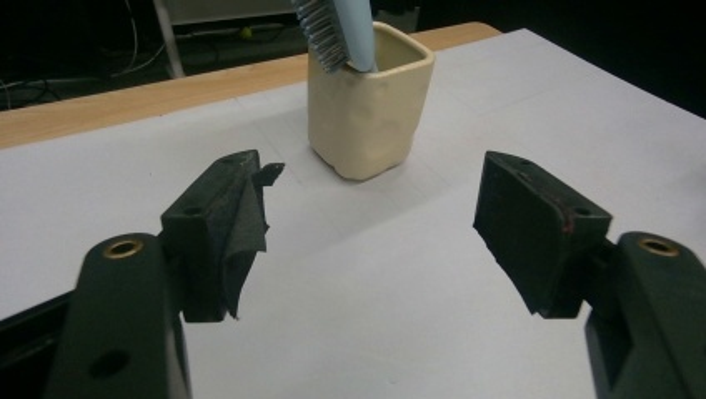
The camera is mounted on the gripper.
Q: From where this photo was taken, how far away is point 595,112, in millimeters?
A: 465
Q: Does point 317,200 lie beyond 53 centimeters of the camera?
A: Nope
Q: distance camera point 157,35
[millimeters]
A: 1644
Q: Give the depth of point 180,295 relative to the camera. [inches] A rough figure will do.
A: 3
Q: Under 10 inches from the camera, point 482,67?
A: Nope
